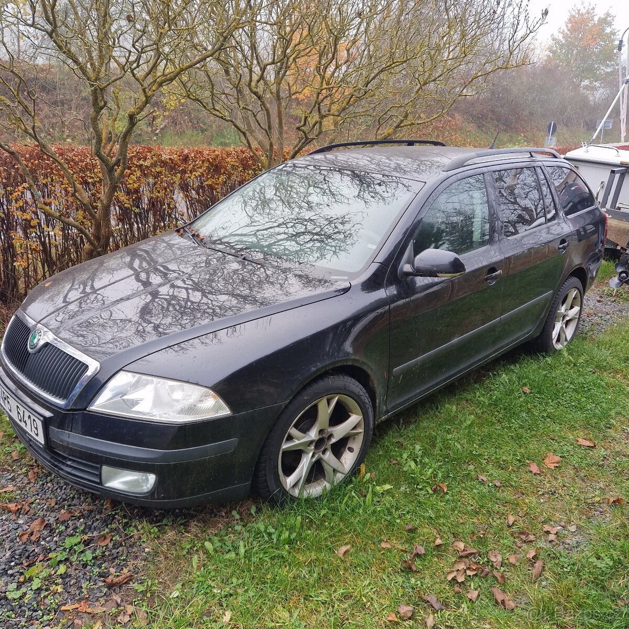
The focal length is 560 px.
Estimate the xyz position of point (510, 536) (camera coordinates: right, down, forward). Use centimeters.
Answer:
(96, 109, 276)

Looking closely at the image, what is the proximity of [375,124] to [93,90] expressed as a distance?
4.58m

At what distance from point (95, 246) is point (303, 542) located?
3480 mm

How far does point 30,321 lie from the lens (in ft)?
9.08

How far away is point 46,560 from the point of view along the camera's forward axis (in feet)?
8.14

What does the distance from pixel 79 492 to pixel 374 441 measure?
1.67 metres

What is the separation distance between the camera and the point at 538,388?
410 cm

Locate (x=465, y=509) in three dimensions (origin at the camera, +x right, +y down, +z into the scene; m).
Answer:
(0.78, 1.01, 2.92)

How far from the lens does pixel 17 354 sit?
109 inches

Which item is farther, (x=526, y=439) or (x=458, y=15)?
(x=458, y=15)

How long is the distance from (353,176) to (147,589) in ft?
8.28

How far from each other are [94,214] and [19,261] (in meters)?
0.72

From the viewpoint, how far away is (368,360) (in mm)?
2893

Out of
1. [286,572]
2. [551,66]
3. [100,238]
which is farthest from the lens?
[551,66]

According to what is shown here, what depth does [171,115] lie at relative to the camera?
1519 centimetres

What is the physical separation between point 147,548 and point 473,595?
4.75 ft

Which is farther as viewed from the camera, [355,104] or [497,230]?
[355,104]

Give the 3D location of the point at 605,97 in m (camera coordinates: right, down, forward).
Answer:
(16.06, -11.99, 31.02)

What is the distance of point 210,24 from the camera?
16.7 ft

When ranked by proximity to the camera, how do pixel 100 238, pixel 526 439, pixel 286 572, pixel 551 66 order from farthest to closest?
pixel 551 66, pixel 100 238, pixel 526 439, pixel 286 572

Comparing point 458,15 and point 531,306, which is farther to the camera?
point 458,15

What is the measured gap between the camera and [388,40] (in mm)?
6789

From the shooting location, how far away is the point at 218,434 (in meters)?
2.35
